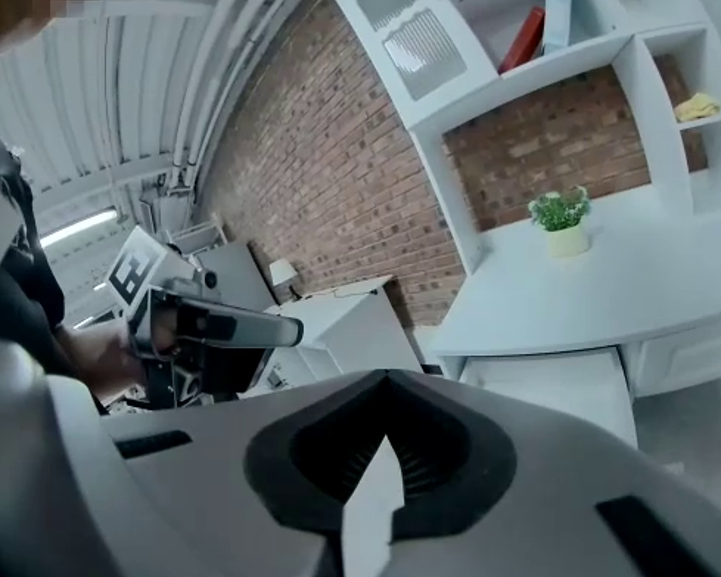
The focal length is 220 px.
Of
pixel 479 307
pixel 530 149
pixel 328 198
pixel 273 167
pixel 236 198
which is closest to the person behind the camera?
pixel 479 307

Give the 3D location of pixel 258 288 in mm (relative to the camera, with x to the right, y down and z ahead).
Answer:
(-1078, 13, 2316)

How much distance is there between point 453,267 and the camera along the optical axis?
1037 mm

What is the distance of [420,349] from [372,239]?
0.749 meters

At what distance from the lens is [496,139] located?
2.129 feet

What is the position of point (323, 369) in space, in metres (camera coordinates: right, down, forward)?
(-0.198, 0.428, 1.167)

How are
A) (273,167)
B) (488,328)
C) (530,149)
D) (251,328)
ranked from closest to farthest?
(251,328) < (488,328) < (530,149) < (273,167)

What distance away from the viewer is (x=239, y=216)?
2241mm

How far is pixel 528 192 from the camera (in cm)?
67.0

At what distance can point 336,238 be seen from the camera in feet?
4.785

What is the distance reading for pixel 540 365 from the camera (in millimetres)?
399

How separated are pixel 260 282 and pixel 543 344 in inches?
97.02

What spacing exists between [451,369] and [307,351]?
2.712 ft

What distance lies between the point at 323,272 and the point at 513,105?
154.0 centimetres

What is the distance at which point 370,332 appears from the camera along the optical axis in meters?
1.118

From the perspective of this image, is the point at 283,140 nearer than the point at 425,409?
No

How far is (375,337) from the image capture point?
1.139 metres

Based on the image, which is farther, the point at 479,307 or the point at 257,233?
the point at 257,233

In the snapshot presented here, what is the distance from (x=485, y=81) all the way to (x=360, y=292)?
1.037 metres

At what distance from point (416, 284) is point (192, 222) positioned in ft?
14.304

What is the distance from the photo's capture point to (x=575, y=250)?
437mm

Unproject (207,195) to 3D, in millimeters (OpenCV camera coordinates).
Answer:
(-2185, -1231, 2709)

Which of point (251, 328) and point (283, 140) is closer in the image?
point (251, 328)
